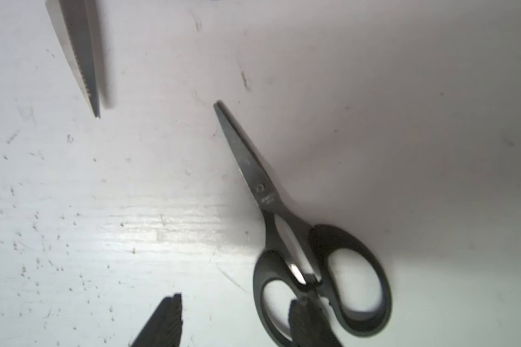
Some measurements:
To point right at the black-handled scissors at pixel x=321, y=239, I need to shift four centimetres right and zero centimetres up.
The remaining forward travel before the fingers are even with the black-handled scissors at pixel x=321, y=239 is three centimetres.
